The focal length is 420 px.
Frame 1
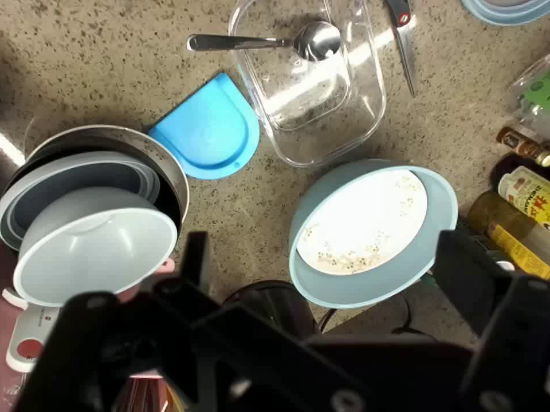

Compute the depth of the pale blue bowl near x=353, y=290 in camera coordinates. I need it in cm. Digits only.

59.9

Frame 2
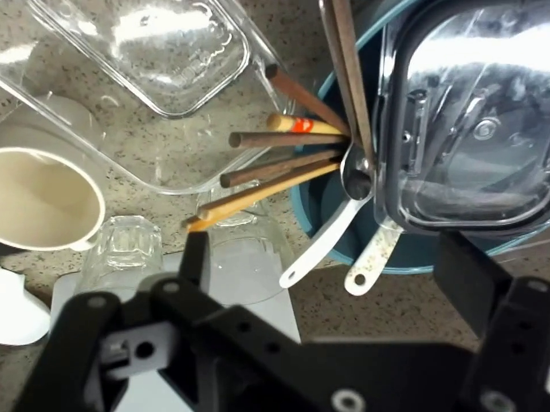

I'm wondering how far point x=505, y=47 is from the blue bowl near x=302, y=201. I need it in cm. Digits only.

15.1

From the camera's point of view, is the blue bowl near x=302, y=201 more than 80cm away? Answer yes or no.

no

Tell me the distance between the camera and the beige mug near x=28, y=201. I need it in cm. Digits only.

30.4

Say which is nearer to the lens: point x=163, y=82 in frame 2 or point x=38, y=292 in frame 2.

point x=163, y=82 in frame 2

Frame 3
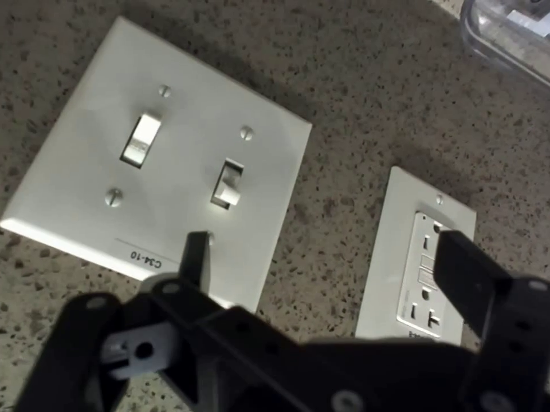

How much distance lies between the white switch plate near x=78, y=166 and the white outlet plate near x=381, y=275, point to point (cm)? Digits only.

16.6

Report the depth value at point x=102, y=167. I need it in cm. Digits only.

18.0

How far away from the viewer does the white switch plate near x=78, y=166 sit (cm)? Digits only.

17.5

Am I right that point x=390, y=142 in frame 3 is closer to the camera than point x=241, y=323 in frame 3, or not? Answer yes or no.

no

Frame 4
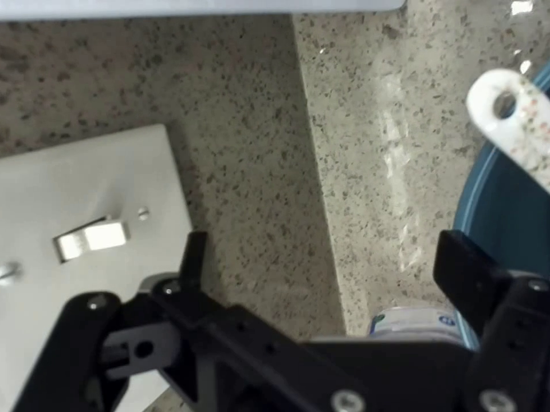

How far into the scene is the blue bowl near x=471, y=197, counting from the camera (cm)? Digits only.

17.8

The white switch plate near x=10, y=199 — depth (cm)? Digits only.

13.1

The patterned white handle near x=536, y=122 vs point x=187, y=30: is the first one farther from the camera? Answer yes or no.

no

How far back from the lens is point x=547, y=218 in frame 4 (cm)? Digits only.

20.7

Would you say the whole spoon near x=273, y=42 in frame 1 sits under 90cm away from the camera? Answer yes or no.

yes

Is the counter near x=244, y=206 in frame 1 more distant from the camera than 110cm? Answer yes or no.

no

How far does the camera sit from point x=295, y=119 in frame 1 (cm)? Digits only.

49.7

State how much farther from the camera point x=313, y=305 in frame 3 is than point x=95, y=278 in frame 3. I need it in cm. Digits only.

4.5

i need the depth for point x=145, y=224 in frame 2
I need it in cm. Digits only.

41.4

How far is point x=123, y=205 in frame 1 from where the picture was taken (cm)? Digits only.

35.6

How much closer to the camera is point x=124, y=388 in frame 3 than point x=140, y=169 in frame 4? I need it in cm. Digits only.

6.9

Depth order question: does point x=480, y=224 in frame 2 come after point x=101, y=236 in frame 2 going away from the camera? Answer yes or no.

no

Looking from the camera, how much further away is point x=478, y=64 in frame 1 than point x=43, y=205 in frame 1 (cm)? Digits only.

16.2

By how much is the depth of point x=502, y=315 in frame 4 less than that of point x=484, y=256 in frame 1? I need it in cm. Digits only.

4.1

